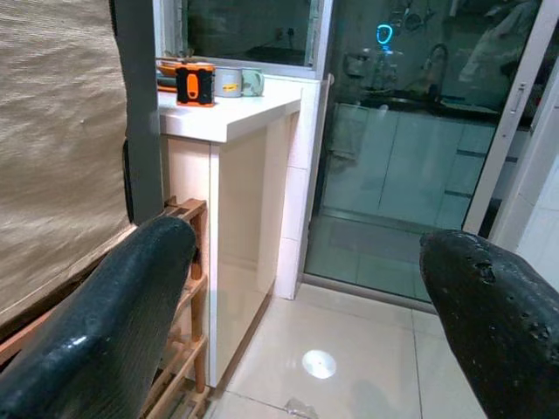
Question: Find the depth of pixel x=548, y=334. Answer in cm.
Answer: approximately 6.1 centimetres

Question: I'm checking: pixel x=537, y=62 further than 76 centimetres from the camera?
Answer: yes

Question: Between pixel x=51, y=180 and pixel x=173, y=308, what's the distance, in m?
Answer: approximately 0.349 metres

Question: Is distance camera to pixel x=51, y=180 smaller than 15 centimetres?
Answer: no

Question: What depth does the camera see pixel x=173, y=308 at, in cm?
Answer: approximately 8.8 centimetres

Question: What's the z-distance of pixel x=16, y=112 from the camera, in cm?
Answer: approximately 31.6 centimetres

